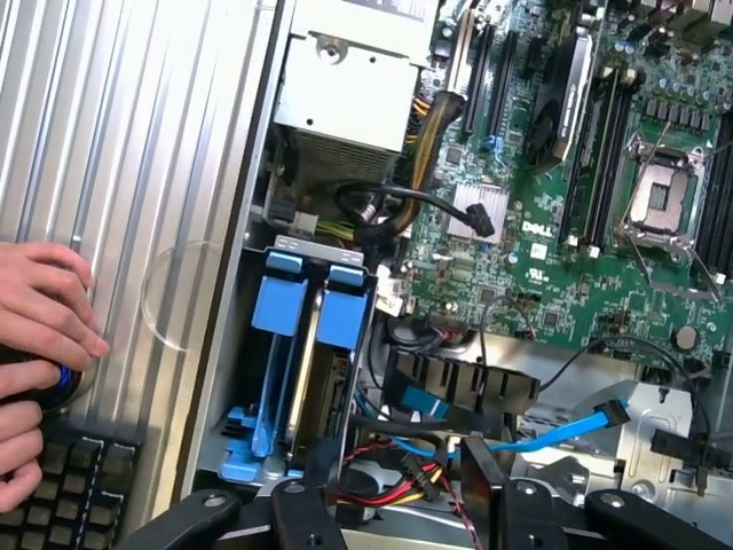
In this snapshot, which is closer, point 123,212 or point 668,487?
point 668,487

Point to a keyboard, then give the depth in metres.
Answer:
[69,480], 0.334 metres

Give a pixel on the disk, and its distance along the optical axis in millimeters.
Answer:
[284,328], 223 millimeters

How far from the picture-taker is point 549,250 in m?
0.379

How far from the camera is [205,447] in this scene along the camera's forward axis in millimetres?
243

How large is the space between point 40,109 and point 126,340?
202 millimetres

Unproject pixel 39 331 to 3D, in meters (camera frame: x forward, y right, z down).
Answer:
(0.309, -0.226, 0.036)

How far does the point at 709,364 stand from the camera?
0.395 m

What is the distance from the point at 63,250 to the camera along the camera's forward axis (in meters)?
0.342

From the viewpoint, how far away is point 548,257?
0.379 metres

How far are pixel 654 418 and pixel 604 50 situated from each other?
0.980 feet

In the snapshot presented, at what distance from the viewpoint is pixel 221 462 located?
0.748ft

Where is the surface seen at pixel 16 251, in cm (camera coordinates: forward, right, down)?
(31.9, -25.0, -2.1)

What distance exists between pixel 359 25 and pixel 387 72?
26mm

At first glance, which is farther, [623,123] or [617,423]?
[623,123]

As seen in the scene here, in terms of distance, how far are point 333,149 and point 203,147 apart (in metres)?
0.191

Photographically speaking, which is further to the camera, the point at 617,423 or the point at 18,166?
the point at 18,166

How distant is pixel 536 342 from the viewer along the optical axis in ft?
1.245

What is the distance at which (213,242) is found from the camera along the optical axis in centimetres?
37.7
